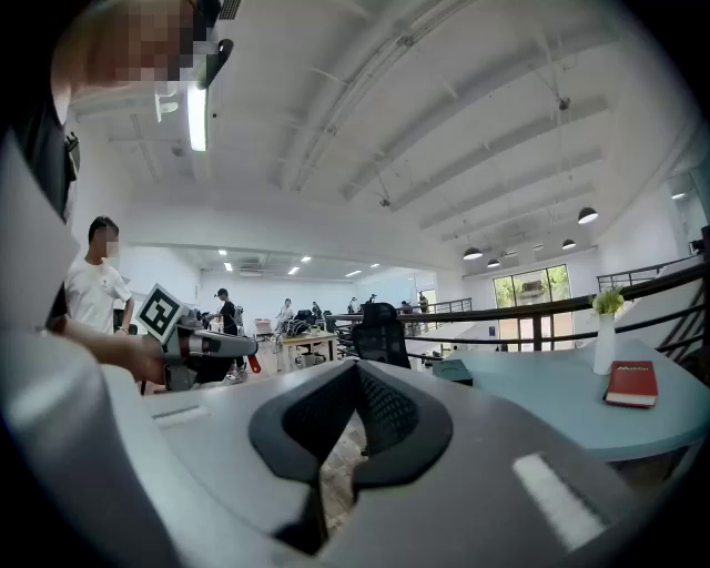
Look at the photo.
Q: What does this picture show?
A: A wide-angle gripper view of a bright, white-walled workspace with people, desks, an office chair and a light blue table beside a railing.
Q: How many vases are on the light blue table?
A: There is one vase on the table.
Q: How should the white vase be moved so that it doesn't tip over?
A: Keep it upright and move slowly
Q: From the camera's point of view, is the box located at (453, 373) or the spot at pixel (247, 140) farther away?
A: The spot at pixel (247, 140)
